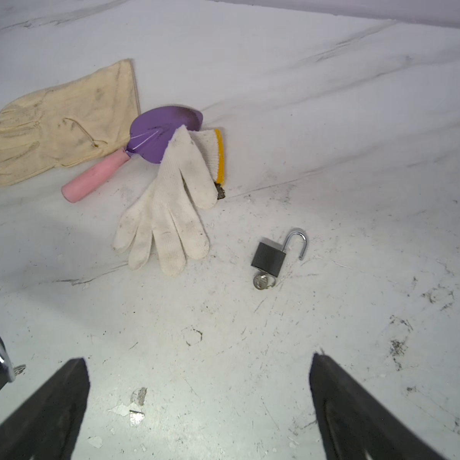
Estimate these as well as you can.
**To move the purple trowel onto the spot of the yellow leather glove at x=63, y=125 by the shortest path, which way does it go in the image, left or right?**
Left.

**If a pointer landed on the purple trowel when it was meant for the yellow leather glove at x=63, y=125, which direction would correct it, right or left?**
Left.

